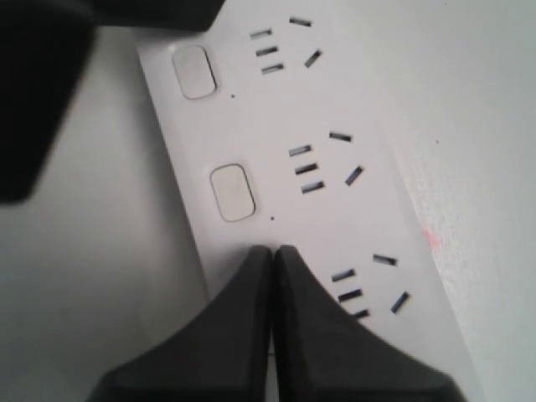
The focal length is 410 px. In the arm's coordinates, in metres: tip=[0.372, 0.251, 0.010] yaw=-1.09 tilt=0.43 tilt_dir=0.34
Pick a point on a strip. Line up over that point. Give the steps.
Strip: pixel (335, 218)
Where the gripper would land: (265, 284)
Error right in the picture ≈ 0.018 m
Error up in the picture ≈ 0.023 m
Picture right, in the arm's axes = (cos(yaw), sin(yaw)) = (cos(-1.09), sin(-1.09)) = (0.462, -0.887)
Picture up, in the arm's axes = (-sin(yaw), cos(yaw)) = (0.887, 0.462)
Move = error right × picture right + error up × picture up = 0.018 × (0.462, -0.887) + 0.023 × (0.887, 0.462) = (0.029, -0.005) m
New position = tip + move = (0.372, 0.251) + (0.029, -0.005) = (0.401, 0.246) m
Distance to move = √(0.029² + (-0.005)²) = 0.029 m
Lined up to begin with (within 0.02 m)? 0.029 ≥ 0.02, so no
